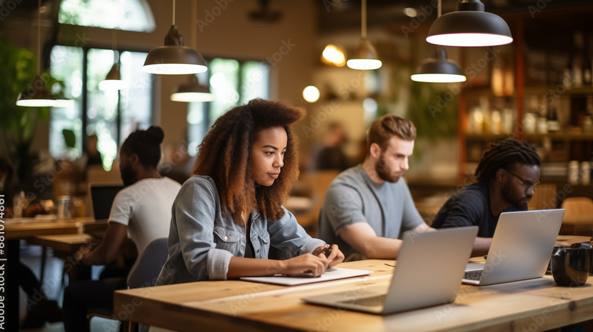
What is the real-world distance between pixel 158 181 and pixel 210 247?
1278 mm

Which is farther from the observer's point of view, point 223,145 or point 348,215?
point 348,215

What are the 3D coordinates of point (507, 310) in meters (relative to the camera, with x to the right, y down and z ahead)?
(0.51, 0.35, 1.49)

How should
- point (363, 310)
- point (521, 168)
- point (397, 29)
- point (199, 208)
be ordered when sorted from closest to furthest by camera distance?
point (363, 310)
point (199, 208)
point (521, 168)
point (397, 29)

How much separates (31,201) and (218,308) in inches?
144

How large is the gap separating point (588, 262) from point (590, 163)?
14.8 ft

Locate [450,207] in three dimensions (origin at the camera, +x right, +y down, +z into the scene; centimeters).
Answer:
(69, 18, 280)

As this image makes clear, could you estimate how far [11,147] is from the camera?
820 cm

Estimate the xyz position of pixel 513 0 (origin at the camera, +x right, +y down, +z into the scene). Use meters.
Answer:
(2.18, -1.66, 6.24)

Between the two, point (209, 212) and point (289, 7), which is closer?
point (209, 212)

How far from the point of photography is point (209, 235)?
6.37 ft

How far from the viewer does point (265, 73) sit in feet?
37.0

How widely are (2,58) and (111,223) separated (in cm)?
447

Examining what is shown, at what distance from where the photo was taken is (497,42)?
2265mm

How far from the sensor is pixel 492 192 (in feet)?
9.31

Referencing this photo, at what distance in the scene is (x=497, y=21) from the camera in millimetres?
2162

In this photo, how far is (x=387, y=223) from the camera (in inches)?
126

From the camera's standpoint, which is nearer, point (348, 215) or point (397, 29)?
point (348, 215)

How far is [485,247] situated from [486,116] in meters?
4.46

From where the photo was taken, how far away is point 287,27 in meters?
11.4

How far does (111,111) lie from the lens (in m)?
9.66

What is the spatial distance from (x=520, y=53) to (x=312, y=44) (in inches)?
230

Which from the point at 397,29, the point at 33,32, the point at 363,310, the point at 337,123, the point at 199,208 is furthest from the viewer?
the point at 337,123
